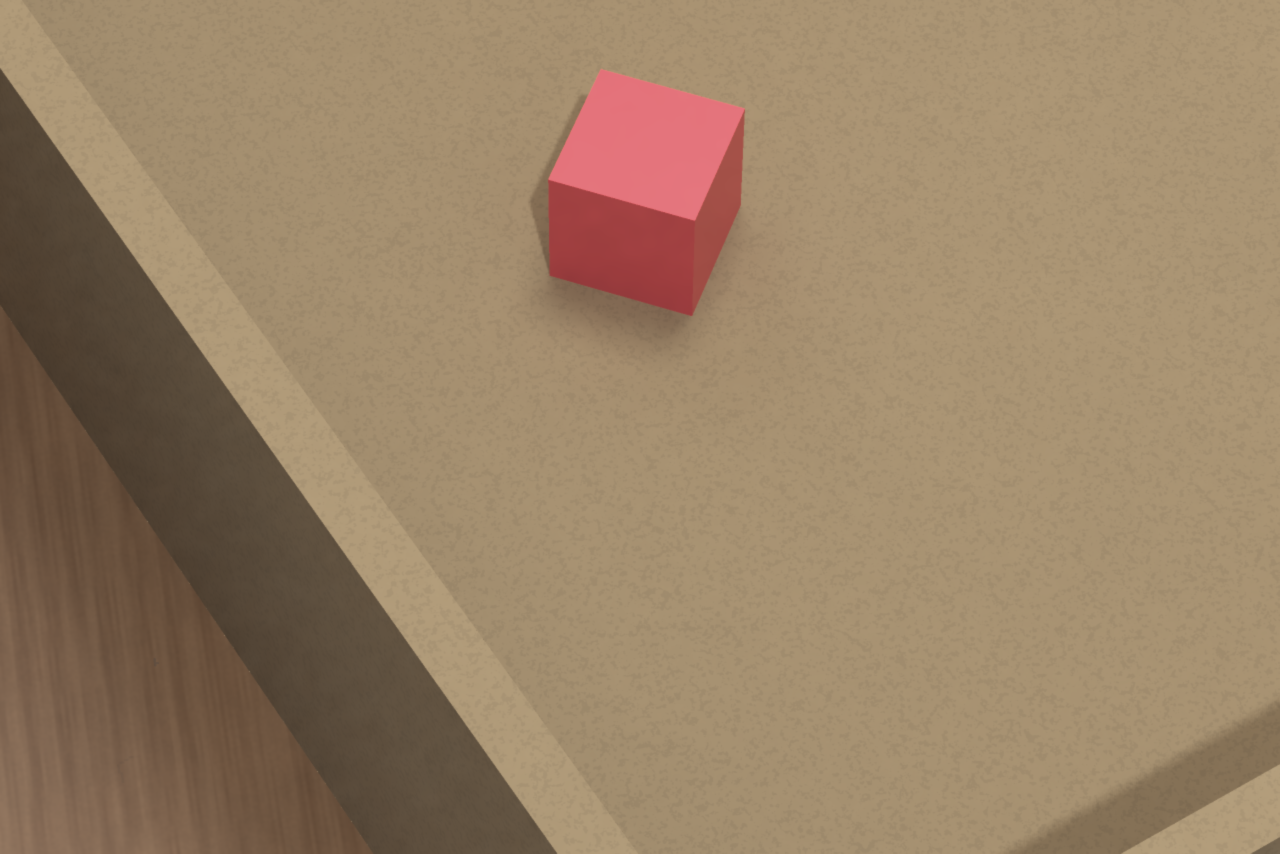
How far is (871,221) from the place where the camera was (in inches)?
26.71

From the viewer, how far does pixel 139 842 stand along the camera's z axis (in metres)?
0.613

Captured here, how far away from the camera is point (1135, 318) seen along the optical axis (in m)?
0.667

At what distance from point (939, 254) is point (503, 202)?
0.070 meters

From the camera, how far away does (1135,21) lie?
2.310ft

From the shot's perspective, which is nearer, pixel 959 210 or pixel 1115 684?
pixel 1115 684

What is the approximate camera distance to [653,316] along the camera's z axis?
2.187ft

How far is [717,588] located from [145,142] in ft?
0.413

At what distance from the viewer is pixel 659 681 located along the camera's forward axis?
0.626 metres

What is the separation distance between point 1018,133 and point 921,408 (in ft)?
0.192

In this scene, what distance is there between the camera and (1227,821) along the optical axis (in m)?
0.529

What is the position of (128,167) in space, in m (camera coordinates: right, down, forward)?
(-0.071, -0.036, 0.590)

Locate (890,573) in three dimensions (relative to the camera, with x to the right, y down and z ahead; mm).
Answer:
(38, 22, 638)

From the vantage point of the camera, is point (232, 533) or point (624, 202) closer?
point (232, 533)

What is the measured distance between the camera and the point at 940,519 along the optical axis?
644 mm

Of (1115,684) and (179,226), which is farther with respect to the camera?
(1115,684)

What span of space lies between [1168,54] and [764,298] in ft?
0.278
